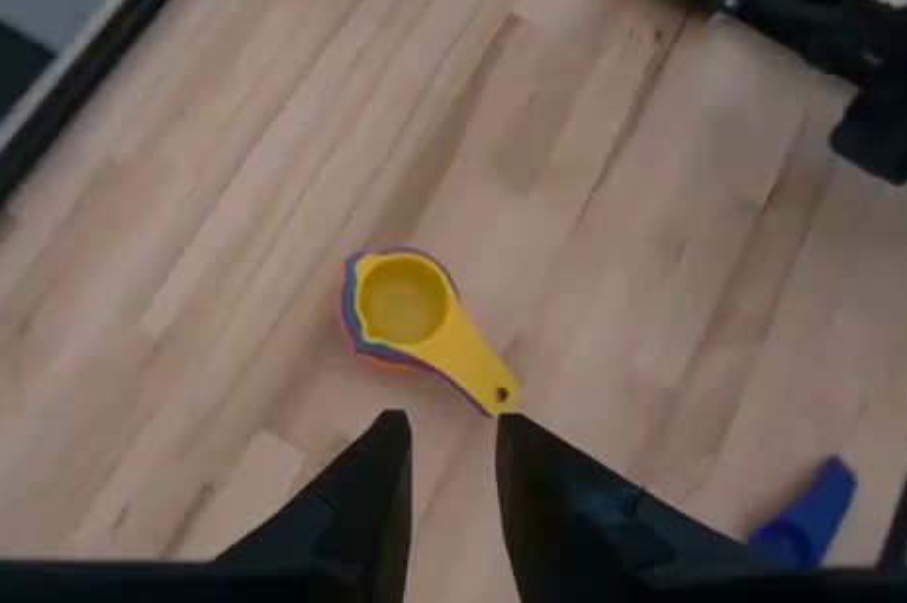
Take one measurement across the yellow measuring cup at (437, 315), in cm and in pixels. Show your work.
Actual size ~ 6.3 cm
Edges: (413, 367), (454, 282)
Size in pixels = sqrt((454 - 413)**2 + (367 - 282)**2) = 94 px
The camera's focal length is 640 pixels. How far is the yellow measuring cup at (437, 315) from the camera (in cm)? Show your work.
Distance from the camera = focal length * actual size / size in pixels = 640 * 6.3 / 94 = 42.9 cm
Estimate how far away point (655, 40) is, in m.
0.578
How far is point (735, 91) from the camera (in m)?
0.576
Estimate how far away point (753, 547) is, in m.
0.475
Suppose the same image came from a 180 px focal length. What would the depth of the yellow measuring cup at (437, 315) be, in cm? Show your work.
Distance from the camera = focal length * actual size / size in pixels = 180 * 6.3 / 94 = 12.1 cm
